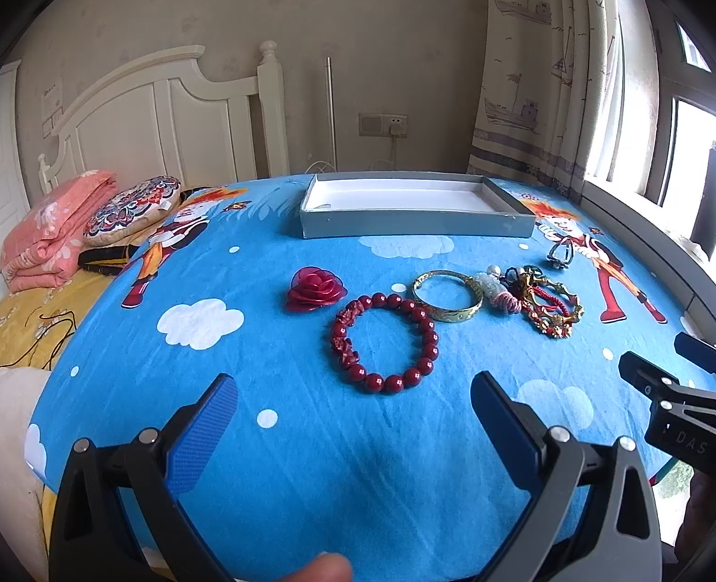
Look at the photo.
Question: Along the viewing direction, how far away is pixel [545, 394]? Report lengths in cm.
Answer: 14.9

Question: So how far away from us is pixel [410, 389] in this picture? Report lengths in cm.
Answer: 16.3

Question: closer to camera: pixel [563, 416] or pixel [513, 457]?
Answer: pixel [513, 457]

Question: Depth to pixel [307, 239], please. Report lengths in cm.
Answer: 31.1

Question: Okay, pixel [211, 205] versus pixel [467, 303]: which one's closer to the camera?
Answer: pixel [467, 303]

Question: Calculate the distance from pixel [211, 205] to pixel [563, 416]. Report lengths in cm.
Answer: 52.0

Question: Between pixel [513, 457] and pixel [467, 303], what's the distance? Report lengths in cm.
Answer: 16.5

